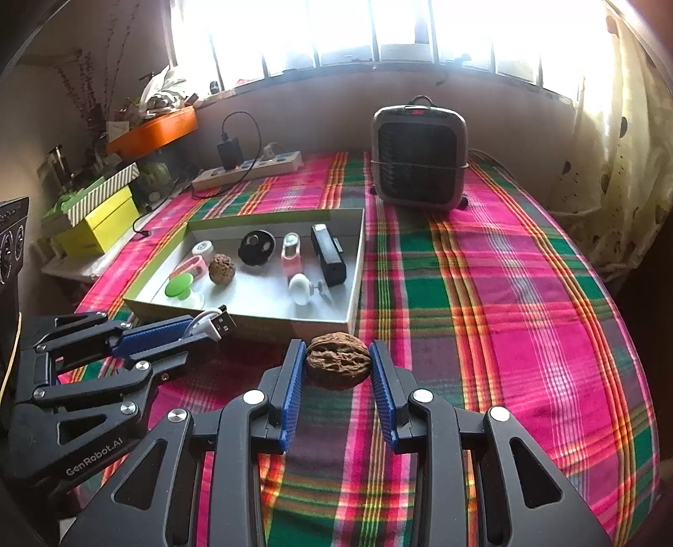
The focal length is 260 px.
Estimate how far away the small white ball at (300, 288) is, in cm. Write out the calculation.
Actual size ≈ 2.7 cm
Edge pixels: (300, 273), (300, 305)
Size in the image = 305 − 273 = 32 px
Depth = focal length × actual size ÷ size in the image = 260 × 2.7 ÷ 32 = 21.9 cm
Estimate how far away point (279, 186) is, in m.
0.43
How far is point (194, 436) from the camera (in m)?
0.06
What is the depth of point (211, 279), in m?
0.25
